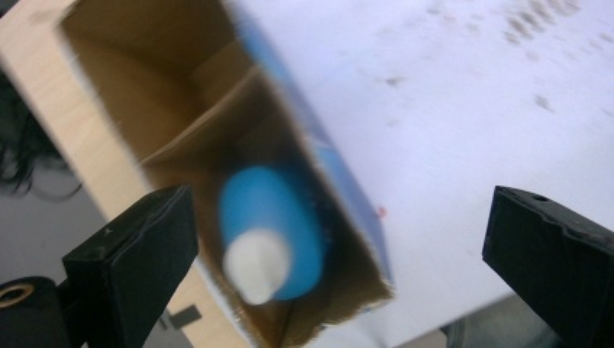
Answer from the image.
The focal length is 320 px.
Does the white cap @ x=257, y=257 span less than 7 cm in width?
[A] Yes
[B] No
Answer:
A
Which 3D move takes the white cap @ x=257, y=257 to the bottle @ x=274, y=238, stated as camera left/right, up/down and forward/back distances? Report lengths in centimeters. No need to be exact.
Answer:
1 cm right, 1 cm up, 1 cm forward.
